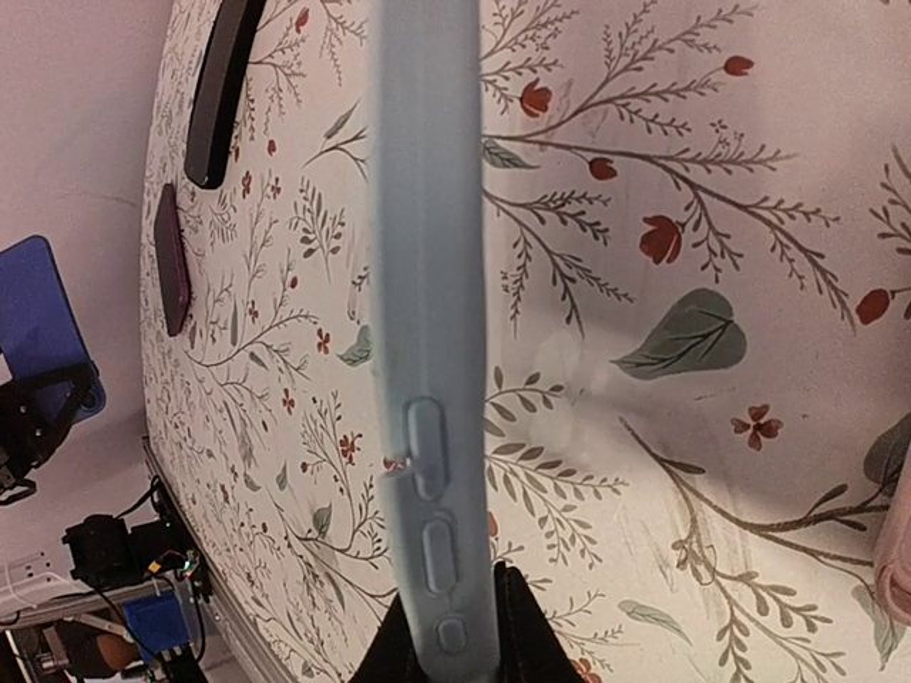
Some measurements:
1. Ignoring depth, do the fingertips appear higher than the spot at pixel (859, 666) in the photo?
yes
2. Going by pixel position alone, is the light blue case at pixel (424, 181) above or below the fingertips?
above
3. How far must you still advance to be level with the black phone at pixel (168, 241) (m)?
about 0.330m
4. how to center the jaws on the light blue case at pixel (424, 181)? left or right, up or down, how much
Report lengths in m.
0.005m left / 0.082m up
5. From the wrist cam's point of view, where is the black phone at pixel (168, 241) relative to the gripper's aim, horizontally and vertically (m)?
0.267m left / 0.004m up
